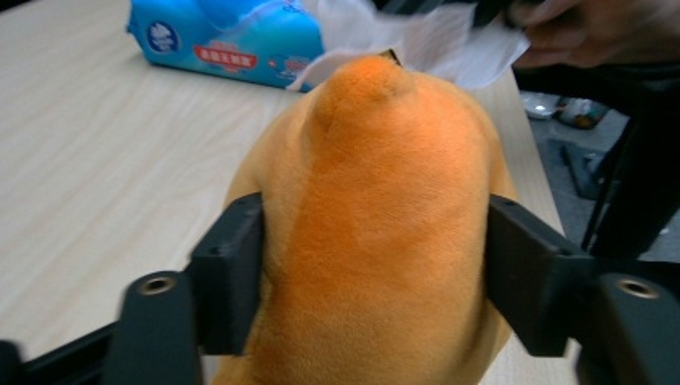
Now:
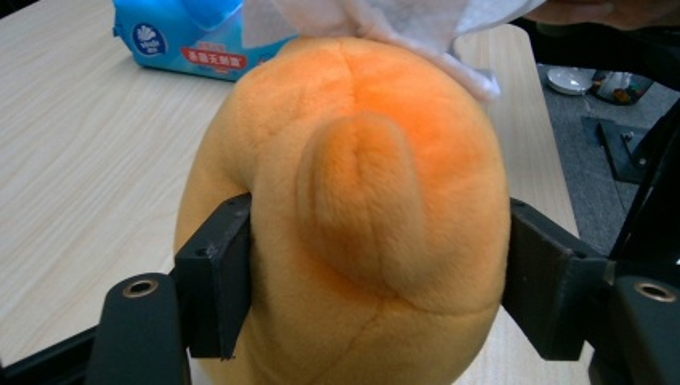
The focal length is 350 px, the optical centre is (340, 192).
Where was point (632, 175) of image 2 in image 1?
[594, 193]
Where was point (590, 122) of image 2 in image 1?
[556, 144]
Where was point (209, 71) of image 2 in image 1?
[219, 69]
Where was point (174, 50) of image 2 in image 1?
[186, 48]
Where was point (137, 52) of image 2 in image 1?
[148, 49]
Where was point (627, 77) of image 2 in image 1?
[587, 104]
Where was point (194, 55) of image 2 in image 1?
[206, 53]
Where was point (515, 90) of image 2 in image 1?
[498, 98]
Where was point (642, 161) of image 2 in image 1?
[600, 180]
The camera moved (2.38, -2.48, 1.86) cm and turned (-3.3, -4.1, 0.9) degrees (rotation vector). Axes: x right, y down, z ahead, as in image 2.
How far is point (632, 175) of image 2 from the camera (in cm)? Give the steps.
Same point in image 1: (594, 193)
Lens distortion: small
With the camera's turn undone = (594, 193) rotated by (3.3, 4.1, -0.9) degrees = (635, 168)
Shift in y = 168 - 175 = -7 px, too small to triangulate
Depth ≈ 110.0 cm
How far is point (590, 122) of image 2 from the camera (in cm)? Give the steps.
Same point in image 1: (556, 144)
Lens distortion: small
With the camera's turn undone = (556, 144) rotated by (3.3, 4.1, -0.9) degrees = (594, 117)
Shift in y = 117 - 122 = -5 px, too small to triangulate
Depth ≈ 128.9 cm
